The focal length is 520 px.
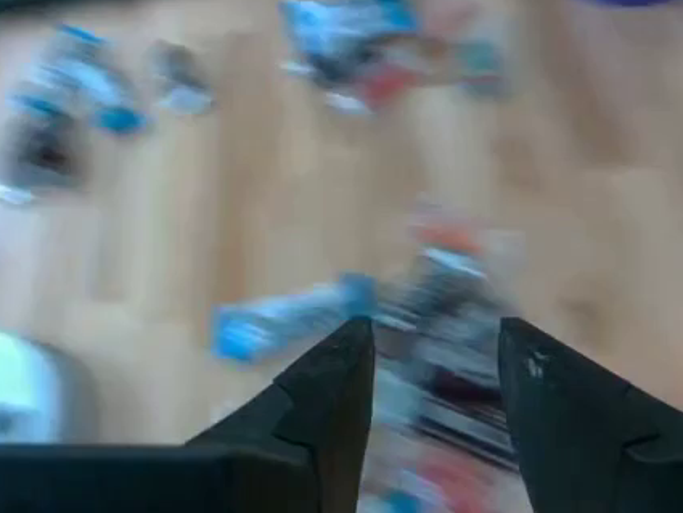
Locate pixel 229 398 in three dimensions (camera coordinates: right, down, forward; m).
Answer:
(-0.064, 0.082, 0.309)

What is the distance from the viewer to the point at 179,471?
3.6 cm

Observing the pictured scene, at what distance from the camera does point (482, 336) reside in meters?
0.28

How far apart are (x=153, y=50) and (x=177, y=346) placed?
0.931 feet

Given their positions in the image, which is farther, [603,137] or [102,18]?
[102,18]

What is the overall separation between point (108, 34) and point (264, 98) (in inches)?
7.46

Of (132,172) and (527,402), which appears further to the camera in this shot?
(132,172)

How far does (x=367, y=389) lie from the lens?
0.09m

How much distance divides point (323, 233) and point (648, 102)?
0.807 ft

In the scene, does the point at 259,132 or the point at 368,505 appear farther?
the point at 259,132

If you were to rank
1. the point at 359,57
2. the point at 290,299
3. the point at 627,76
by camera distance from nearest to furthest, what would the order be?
the point at 290,299 → the point at 627,76 → the point at 359,57

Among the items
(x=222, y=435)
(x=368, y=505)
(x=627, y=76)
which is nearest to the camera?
(x=222, y=435)

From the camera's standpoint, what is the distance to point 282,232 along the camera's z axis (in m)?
0.36

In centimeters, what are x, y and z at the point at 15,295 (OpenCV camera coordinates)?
(-22.1, 2.6, 37.6)

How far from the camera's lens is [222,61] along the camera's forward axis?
44.9 centimetres

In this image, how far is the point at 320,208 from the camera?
0.36 m

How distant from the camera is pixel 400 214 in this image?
343 mm

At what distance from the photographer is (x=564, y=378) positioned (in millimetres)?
73

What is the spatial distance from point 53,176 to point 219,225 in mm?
141

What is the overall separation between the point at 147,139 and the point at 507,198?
0.28m

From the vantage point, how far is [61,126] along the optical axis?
1.434 ft

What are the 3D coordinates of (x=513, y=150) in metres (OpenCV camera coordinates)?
(0.119, -0.073, 0.349)

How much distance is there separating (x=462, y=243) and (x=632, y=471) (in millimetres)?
274
